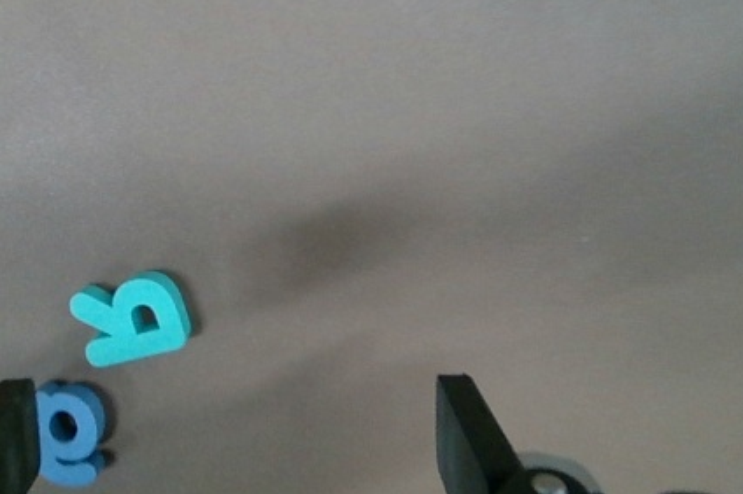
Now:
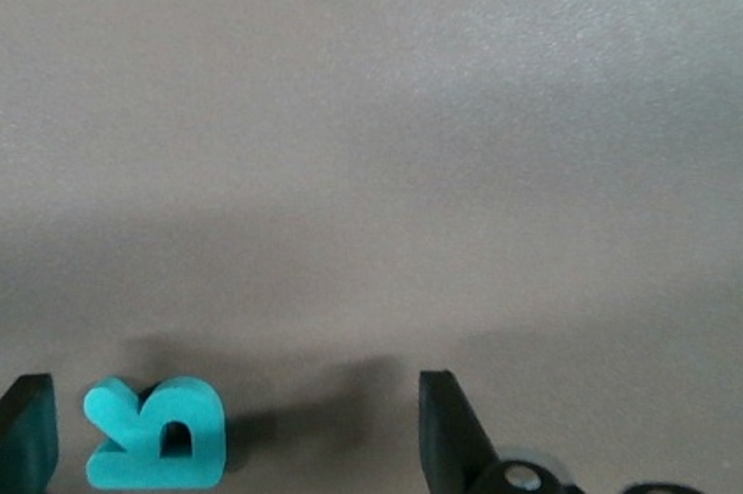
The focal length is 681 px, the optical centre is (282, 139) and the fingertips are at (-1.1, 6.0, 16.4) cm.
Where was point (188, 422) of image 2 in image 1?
[150, 304]
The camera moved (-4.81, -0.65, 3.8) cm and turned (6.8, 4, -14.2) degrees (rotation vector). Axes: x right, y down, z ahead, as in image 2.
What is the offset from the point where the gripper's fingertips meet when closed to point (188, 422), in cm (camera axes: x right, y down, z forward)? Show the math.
Match in image 1: (150, 304)
Lens distortion: small
With the camera's turn undone = (150, 304) rotated by (-6.8, -4, 14.2) degrees = (46, 349)
Shift in x = 46 - 188 = -142 px
Pixels from centre = 46 - 282 = -236 px
Depth = (focal length × move right - pixels from centre × move ahead) / shift = (681 × (-4.81) - (-236) × 3.8) / (-142) = (-3275.61 - (-896.8)) / (-142) = -2378.81 / (-142) = 16.8 cm
Right of the camera = (x - centre x) × depth / focal length = (188 - 282) × 16.8 / 681 = -2.3 cm
Down from the camera = (y - centre y) × depth / focal length = (422 - 139) × 16.8 / 681 = 7.0 cm
From the fingertips = (right, down, depth) - fingertips = (-2.3, 7.0, 16.8) - (-1.1, 6.0, 16.4) = (-1.2, 1.0, 0.4) cm
Between the fingers? maybe
